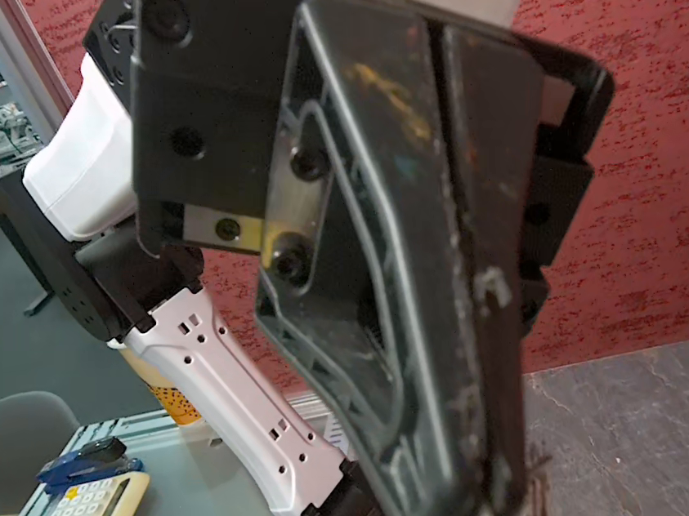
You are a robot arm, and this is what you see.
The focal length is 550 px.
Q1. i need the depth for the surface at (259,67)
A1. It's roughly 4 inches from the lens.

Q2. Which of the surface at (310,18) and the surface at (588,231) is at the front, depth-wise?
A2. The closer one is the surface at (310,18).

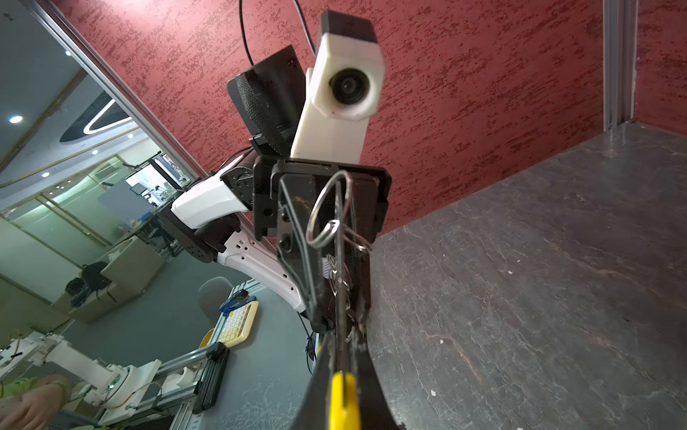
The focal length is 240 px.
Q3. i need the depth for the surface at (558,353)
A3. It's roughly 14 inches from the lens.

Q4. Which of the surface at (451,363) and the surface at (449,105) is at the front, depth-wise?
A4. The closer one is the surface at (451,363).

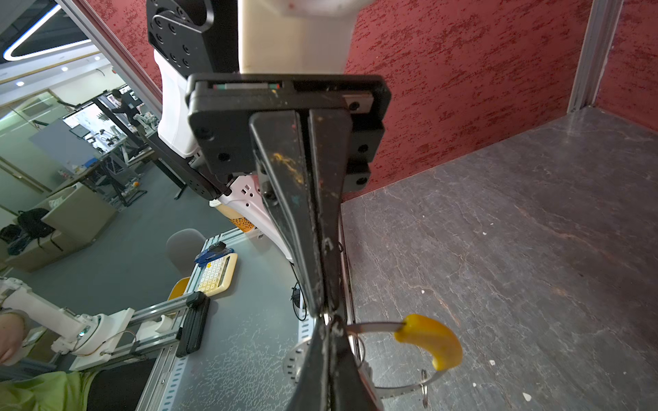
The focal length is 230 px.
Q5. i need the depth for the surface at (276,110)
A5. It's roughly 4 inches from the lens.

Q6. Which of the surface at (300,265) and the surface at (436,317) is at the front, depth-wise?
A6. The closer one is the surface at (300,265).

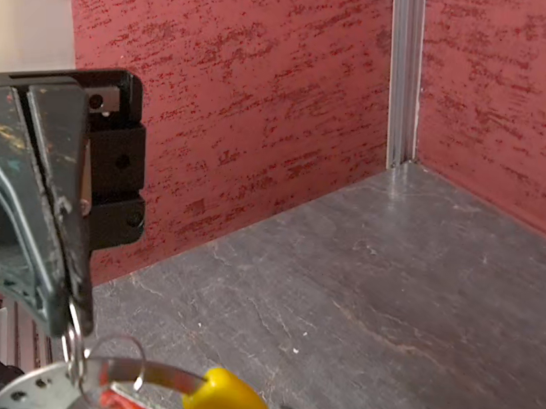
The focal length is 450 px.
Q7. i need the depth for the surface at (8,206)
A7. It's roughly 4 inches from the lens.

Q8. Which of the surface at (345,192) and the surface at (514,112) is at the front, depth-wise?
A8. The closer one is the surface at (514,112).

